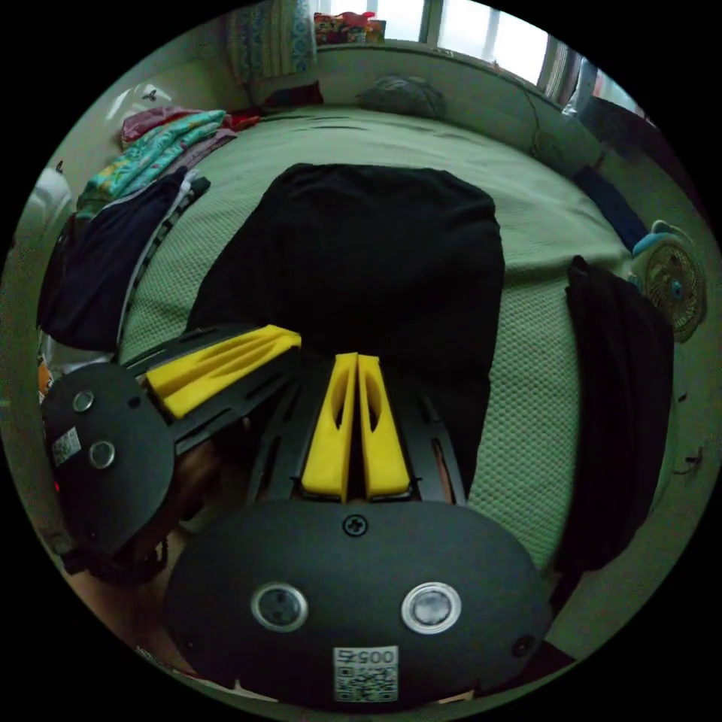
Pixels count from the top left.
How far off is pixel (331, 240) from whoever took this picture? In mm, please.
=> About 176 mm.
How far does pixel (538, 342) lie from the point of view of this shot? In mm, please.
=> Maybe 169 mm.
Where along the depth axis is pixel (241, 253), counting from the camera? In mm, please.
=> Roughly 173 mm.
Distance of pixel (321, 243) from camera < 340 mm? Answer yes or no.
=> Yes.
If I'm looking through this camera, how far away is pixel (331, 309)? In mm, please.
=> I'd say 162 mm.
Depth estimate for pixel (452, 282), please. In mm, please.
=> 166 mm, roughly.
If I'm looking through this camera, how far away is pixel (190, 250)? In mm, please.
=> Looks like 186 mm.
